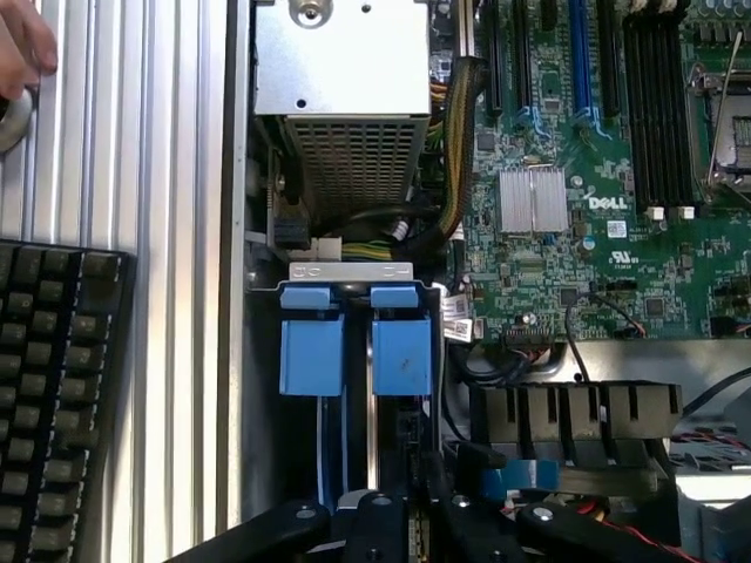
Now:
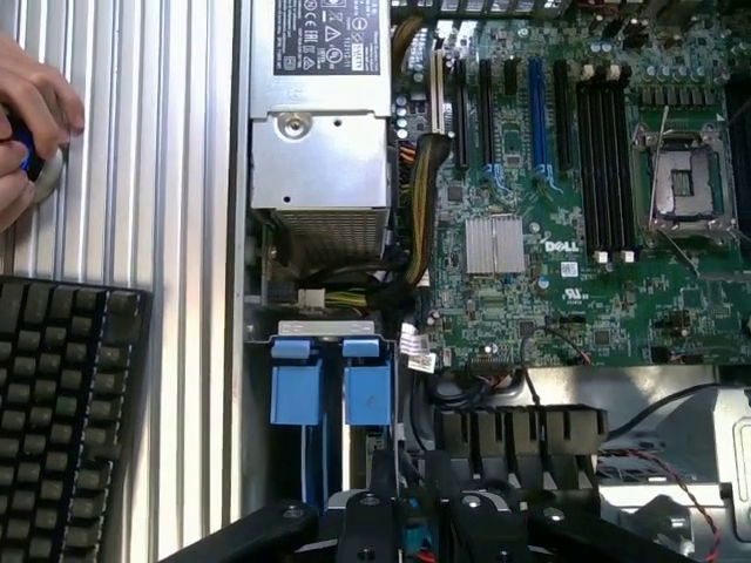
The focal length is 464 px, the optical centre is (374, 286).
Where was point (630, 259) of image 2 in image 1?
[690, 216]
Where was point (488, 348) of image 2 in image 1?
[526, 318]
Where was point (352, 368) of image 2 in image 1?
[382, 323]
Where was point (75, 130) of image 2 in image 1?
[47, 69]
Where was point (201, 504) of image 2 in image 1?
[192, 500]
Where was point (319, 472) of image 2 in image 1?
[338, 458]
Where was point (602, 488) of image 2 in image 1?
[679, 478]
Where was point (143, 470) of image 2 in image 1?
[126, 461]
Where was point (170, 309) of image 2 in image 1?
[157, 275]
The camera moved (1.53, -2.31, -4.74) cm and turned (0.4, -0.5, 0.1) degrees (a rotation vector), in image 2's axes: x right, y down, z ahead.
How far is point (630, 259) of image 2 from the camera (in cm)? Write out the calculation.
In image 1: (690, 216)
Lens distortion: small
With the camera's turn undone = (690, 216) rotated by (-0.4, 0.5, -0.1) degrees = (696, 218)
Parallax in x = 696 - 630 = 66 px
Pixels from centre = 696 - 374 = 322 px
Depth = (focal length × move right - pixels from centre × move ahead) / parallax = (464 × 1.53 - 322 × (-4.74)) / 66 = (709.92 - (-1526.28)) / 66 = 2236.2 / 66 = 33.9 cm
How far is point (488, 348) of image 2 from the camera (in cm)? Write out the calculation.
In image 1: (526, 318)
Lens distortion: small
With the camera's turn undone = (526, 318) rotated by (-0.4, 0.5, -0.1) degrees = (531, 321)
Parallax in x = 531 - 488 = 43 px
Pixels from centre = 531 - 374 = 157 px
Depth = (focal length × move right - pixels from centre × move ahead) / parallax = (464 × 1.53 - 157 × (-4.74)) / 43 = (709.92 - (-744.18)) / 43 = 1454.1 / 43 = 33.8 cm
